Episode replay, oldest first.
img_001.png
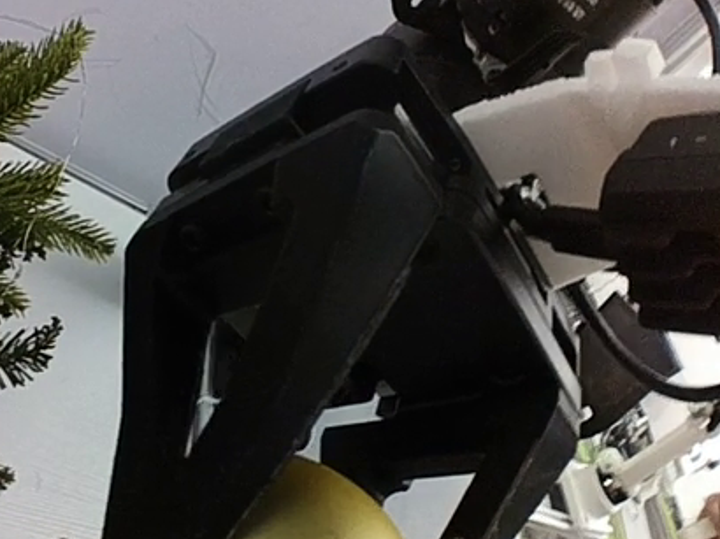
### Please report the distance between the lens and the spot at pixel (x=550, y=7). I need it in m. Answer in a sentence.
The distance between the lens and the spot at pixel (x=550, y=7) is 0.150 m.

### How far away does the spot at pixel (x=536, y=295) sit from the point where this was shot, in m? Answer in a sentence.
Seen from the camera, the spot at pixel (x=536, y=295) lies at a depth of 0.129 m.

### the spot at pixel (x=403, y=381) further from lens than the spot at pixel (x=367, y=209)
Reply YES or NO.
YES

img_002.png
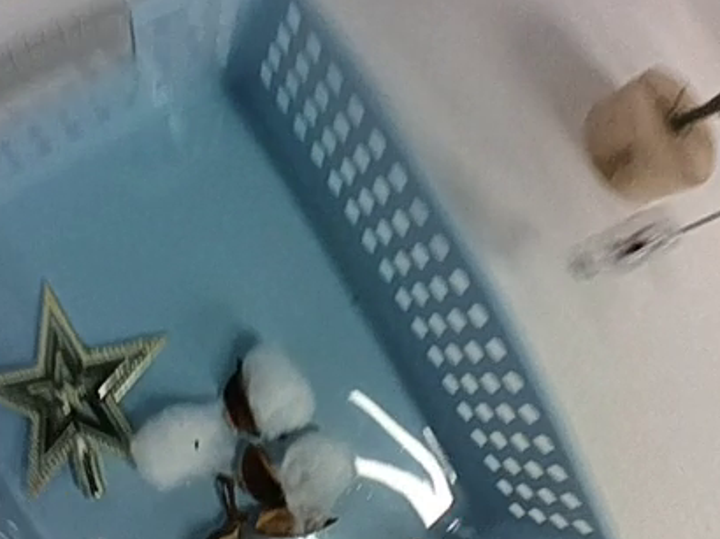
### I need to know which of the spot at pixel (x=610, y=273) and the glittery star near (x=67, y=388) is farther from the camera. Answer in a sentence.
In terms of distance to the camera, between the spot at pixel (x=610, y=273) and the glittery star near (x=67, y=388) the larger belongs to the spot at pixel (x=610, y=273).

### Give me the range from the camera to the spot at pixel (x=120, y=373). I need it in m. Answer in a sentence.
Measured from the camera, the spot at pixel (x=120, y=373) is 0.234 m away.

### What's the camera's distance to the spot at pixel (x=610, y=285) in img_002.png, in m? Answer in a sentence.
Judging by eye, the spot at pixel (x=610, y=285) in img_002.png is 0.334 m from the camera.

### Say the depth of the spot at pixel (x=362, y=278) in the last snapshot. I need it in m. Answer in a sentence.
Looking through the camera, the spot at pixel (x=362, y=278) in the last snapshot is about 0.276 m away.

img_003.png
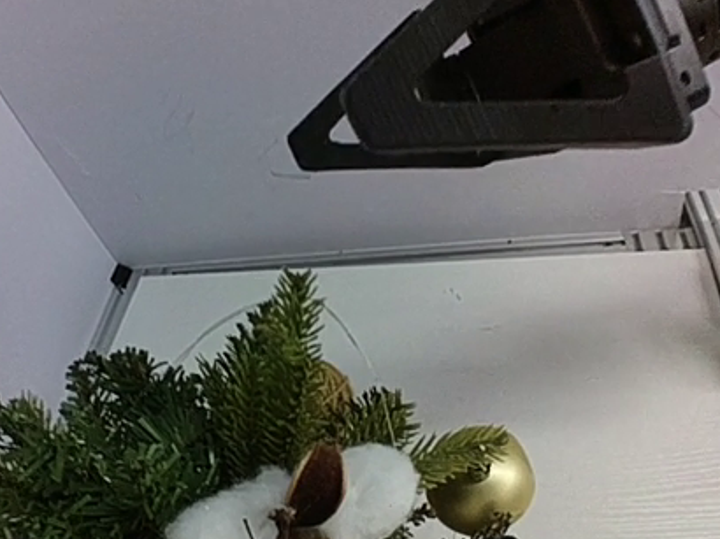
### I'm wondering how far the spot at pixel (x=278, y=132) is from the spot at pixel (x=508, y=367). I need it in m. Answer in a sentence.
A string stretched from the spot at pixel (x=508, y=367) to the spot at pixel (x=278, y=132) would measure 0.333 m.

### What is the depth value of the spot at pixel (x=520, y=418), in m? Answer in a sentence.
Along the camera's viewing axis, the spot at pixel (x=520, y=418) is 0.525 m out.

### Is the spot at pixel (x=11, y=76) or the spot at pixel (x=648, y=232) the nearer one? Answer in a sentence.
In the depth comparison of the spot at pixel (x=11, y=76) and the spot at pixel (x=648, y=232), the closer one is the spot at pixel (x=11, y=76).

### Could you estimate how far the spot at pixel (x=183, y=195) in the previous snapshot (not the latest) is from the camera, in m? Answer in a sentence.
From the lens, the spot at pixel (x=183, y=195) in the previous snapshot (not the latest) is about 0.258 m away.

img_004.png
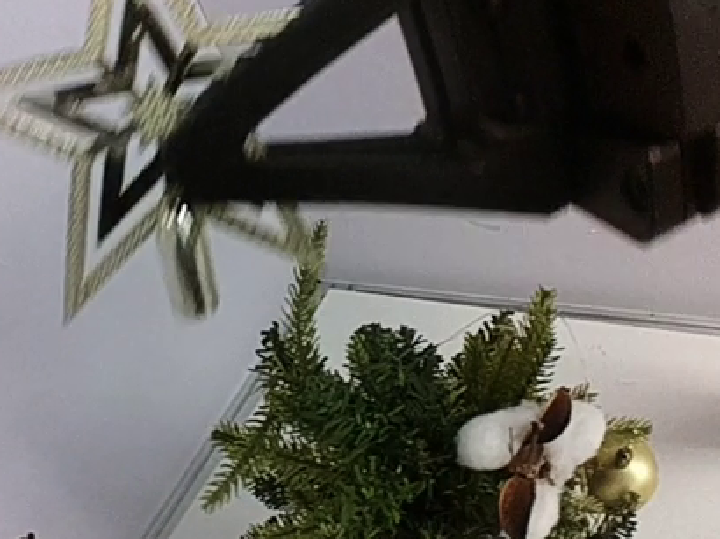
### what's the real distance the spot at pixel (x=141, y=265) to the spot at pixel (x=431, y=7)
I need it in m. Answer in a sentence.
The straight-line distance between the spot at pixel (x=141, y=265) and the spot at pixel (x=431, y=7) is 0.606 m.

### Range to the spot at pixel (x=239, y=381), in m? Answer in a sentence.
The spot at pixel (x=239, y=381) appears at a camera distance of 0.825 m.

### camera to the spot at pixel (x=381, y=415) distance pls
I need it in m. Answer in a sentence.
Judging by eye, the spot at pixel (x=381, y=415) is 0.276 m from the camera.

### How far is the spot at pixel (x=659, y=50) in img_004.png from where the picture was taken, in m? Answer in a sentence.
The distance between the camera and the spot at pixel (x=659, y=50) in img_004.png comes out to 0.084 m.

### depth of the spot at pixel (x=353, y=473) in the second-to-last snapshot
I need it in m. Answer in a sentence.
Relative to the camera, the spot at pixel (x=353, y=473) in the second-to-last snapshot sits at a depth of 0.170 m.

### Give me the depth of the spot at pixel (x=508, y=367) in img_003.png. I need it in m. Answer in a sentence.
Seen from the camera, the spot at pixel (x=508, y=367) in img_003.png lies at a depth of 0.564 m.

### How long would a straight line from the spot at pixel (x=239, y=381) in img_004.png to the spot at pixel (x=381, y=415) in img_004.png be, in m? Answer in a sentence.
The distance separating the spot at pixel (x=239, y=381) in img_004.png and the spot at pixel (x=381, y=415) in img_004.png is roughly 0.584 m.

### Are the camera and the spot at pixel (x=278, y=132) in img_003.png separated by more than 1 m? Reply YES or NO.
NO

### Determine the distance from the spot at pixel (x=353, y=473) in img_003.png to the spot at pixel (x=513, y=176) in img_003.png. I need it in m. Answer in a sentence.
The estimated distance from the spot at pixel (x=513, y=176) in img_003.png to the spot at pixel (x=353, y=473) in img_003.png is 0.507 m.

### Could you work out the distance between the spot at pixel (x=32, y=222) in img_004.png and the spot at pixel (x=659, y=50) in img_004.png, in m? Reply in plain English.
Straight-line distance, the spot at pixel (x=32, y=222) in img_004.png to the spot at pixel (x=659, y=50) in img_004.png: 0.565 m.

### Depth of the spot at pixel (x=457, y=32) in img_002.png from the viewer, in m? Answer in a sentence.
The scene depth at the spot at pixel (x=457, y=32) in img_002.png is 0.326 m.

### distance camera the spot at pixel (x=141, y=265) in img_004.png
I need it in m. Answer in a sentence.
The distance between the camera and the spot at pixel (x=141, y=265) in img_004.png comes out to 0.650 m.

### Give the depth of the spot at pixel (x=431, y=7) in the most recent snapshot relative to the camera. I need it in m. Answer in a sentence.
The scene depth at the spot at pixel (x=431, y=7) in the most recent snapshot is 0.106 m.

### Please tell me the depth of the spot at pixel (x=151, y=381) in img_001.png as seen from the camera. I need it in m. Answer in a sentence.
The range from the camera to the spot at pixel (x=151, y=381) in img_001.png is 0.091 m.

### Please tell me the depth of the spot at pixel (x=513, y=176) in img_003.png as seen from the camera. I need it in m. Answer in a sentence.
From where the picture was taken, the spot at pixel (x=513, y=176) in img_003.png is about 0.622 m away.

